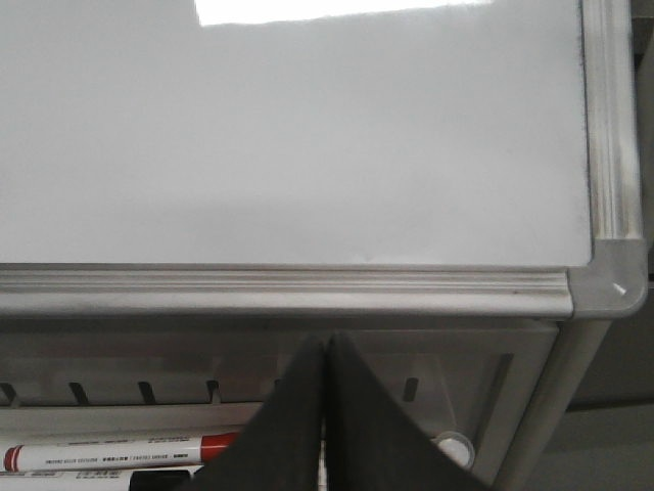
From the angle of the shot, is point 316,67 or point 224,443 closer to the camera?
point 316,67

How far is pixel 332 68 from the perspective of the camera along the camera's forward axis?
7.77 inches

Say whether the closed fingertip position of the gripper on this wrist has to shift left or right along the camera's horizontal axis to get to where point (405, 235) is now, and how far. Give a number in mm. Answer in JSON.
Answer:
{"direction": "right", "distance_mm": 28}

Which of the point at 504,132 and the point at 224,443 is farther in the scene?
the point at 224,443

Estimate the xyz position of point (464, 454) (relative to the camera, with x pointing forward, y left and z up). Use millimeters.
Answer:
(214, -57, -93)

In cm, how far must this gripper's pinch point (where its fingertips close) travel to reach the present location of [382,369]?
18.0

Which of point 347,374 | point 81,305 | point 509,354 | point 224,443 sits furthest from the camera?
point 224,443

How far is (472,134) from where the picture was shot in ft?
0.65

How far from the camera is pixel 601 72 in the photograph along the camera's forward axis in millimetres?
198

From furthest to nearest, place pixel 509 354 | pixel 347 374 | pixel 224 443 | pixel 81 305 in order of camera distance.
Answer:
pixel 224 443 > pixel 509 354 > pixel 81 305 > pixel 347 374

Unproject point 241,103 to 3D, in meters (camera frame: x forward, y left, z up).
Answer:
(0.195, 0.035, 0.051)

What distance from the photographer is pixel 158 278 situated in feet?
0.62

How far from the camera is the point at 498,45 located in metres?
0.20

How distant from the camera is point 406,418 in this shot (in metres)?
0.08

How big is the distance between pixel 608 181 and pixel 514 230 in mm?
41

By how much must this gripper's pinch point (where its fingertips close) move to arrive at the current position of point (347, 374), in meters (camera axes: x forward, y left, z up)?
(-0.025, -0.002, 0.006)

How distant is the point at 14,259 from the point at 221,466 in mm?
162

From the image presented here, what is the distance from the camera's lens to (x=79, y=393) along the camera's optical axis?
0.30 metres

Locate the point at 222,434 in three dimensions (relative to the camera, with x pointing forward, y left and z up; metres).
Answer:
(0.302, 0.065, -0.120)

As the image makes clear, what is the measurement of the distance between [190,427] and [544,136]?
25.4 cm

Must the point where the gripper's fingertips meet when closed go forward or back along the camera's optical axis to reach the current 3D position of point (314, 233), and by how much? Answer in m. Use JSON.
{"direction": "forward", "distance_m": 0.075}

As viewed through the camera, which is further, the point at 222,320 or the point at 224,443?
the point at 224,443

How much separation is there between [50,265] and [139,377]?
126 mm

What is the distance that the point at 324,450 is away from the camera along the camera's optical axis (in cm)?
10.0

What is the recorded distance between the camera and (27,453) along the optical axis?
11.42 inches

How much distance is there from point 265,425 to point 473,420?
0.28 meters

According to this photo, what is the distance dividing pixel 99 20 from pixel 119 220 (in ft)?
0.26
